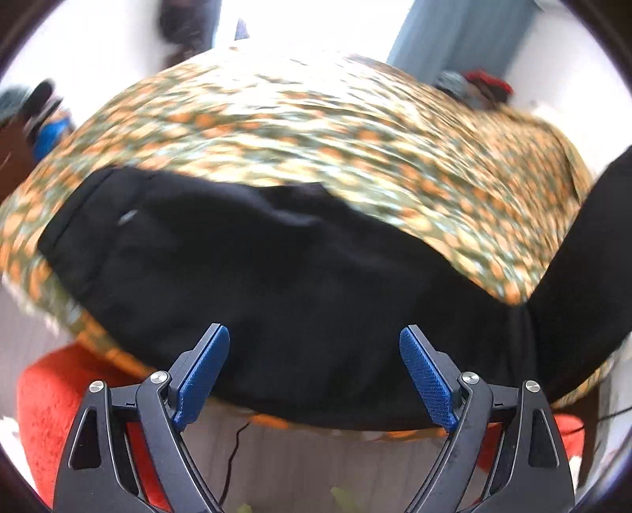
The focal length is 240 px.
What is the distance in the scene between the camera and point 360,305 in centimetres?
23.1

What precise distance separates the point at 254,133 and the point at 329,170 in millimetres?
154

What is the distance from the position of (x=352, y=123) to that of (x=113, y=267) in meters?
0.510

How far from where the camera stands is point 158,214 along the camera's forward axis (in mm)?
224

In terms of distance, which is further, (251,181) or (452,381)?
(251,181)

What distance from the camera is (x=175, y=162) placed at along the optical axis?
298mm

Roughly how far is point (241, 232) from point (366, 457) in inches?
27.77

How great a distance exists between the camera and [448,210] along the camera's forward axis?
0.422 meters

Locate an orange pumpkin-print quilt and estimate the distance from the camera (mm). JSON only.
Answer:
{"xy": [355, 130], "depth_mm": 460}

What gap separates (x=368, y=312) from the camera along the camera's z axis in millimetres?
229

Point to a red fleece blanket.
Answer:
(43, 414)

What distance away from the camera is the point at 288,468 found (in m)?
0.475

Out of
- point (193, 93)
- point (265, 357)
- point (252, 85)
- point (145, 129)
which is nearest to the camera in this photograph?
point (265, 357)

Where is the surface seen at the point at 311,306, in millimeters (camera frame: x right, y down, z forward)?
(-2, 41, 216)

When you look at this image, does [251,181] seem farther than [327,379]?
Yes

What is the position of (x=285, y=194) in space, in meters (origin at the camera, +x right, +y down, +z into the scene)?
(-0.031, -0.076, 0.271)

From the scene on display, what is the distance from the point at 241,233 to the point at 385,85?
1.025 m

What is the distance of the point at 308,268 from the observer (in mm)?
236

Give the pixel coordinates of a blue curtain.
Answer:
[454, 35]

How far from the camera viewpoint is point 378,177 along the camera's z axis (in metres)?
0.390

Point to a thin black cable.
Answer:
(233, 453)
